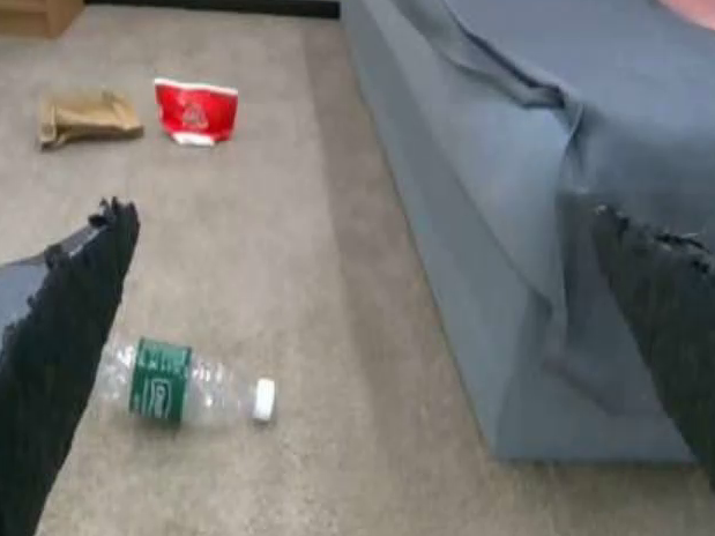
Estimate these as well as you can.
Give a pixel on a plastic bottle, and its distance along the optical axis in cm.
x=186, y=381, 56.7 cm

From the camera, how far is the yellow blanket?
I can't tell, because I don't see any yellow blanket.

